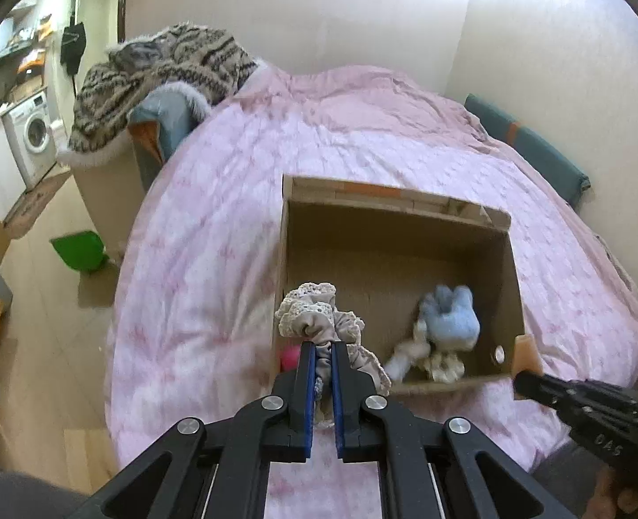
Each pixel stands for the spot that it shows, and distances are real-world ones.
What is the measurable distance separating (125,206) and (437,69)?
1926 millimetres

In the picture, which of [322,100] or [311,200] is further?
[322,100]

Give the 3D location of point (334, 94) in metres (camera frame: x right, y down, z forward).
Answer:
(0.076, -0.834, 1.199)

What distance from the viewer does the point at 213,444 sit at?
2.40 inches

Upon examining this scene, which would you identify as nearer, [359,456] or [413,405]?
[359,456]

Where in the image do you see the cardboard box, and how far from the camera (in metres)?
(513,285), 0.271 metres

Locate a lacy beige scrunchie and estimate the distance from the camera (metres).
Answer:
(320, 319), 0.121 metres

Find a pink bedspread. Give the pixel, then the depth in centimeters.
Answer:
(219, 241), 40.0 centimeters

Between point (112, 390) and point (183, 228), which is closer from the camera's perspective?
point (112, 390)

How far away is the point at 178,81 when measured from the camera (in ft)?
1.57

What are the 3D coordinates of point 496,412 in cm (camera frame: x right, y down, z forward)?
(23.3, 19.5, 26.0)

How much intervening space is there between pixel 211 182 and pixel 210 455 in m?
0.48

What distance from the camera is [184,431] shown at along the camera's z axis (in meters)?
0.06

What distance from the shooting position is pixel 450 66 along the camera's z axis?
1.38 metres

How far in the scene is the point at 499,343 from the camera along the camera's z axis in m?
0.28

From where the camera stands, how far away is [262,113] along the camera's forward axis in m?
0.84

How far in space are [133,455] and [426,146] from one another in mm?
1135

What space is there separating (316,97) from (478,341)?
1257 mm

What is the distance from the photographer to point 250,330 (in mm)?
324

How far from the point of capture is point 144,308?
30.2cm
